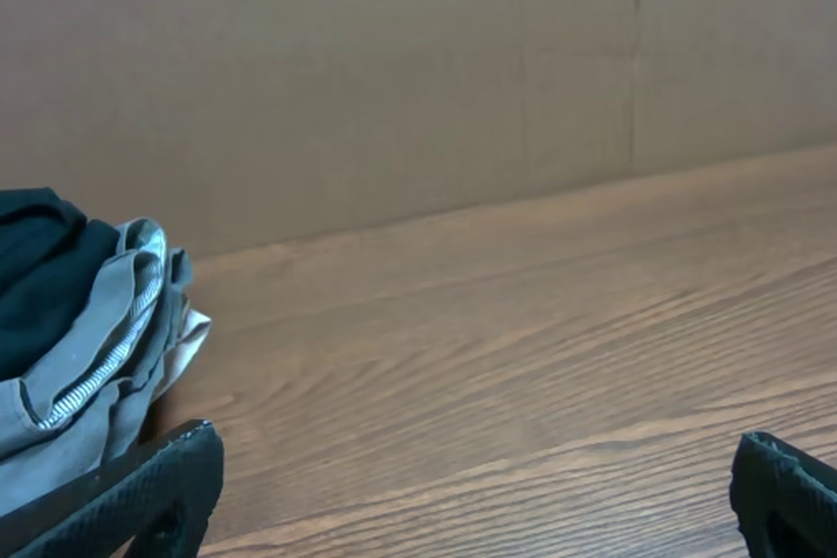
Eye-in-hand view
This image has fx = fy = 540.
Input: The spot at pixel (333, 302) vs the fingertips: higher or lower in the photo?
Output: Higher
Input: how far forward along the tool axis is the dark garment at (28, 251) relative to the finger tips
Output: Roughly 9.3 inches
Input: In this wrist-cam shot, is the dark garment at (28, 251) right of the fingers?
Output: Nope
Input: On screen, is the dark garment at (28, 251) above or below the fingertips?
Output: Above
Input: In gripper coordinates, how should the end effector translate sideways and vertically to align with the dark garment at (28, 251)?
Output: 11.3 inches left; 2.8 inches down
